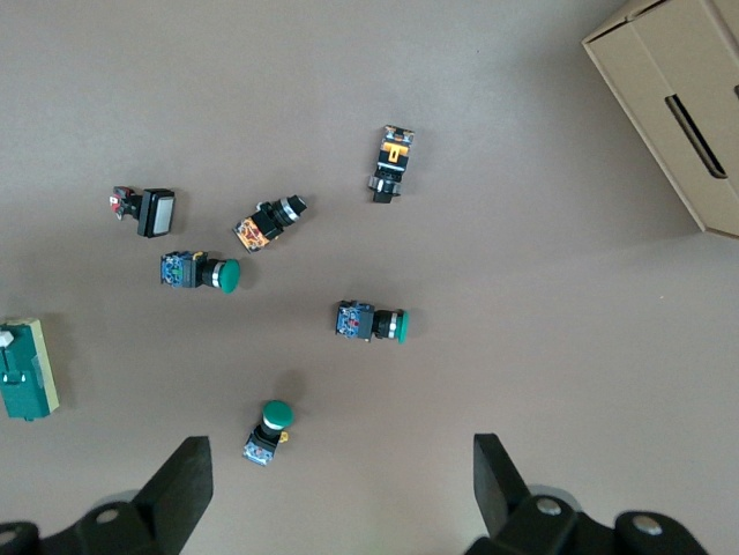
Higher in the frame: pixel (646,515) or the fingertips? The fingertips
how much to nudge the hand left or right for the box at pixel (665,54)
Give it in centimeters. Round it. Right 24 centimetres
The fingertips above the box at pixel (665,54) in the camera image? No
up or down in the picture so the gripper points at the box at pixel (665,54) Up
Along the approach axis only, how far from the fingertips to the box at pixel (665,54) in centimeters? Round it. About 20 centimetres
